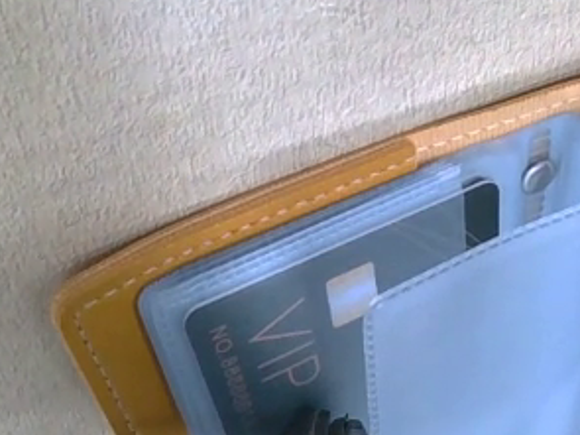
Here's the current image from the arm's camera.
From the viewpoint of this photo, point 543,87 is 13.4 cm away.
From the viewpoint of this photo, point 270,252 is 12.4 cm away.
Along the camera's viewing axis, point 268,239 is 12.4 cm out.
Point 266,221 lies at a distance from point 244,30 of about 2.8 cm.
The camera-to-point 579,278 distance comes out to 14.9 cm.
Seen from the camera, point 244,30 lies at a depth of 10.9 cm.
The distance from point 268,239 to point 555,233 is 5.2 cm.
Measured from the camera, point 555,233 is 14.1 cm away.
